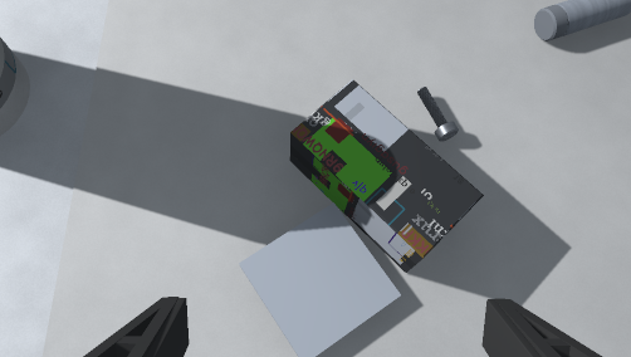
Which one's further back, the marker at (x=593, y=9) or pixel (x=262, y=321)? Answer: the marker at (x=593, y=9)
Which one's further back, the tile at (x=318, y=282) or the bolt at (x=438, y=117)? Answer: the bolt
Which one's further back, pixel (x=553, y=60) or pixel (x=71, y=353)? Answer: pixel (x=553, y=60)
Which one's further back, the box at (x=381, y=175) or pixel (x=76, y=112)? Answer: pixel (x=76, y=112)
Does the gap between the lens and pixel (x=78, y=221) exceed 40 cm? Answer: no
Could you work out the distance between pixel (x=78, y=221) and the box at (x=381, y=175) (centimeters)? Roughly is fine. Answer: 15 cm
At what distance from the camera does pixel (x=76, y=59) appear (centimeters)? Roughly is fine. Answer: 28 cm
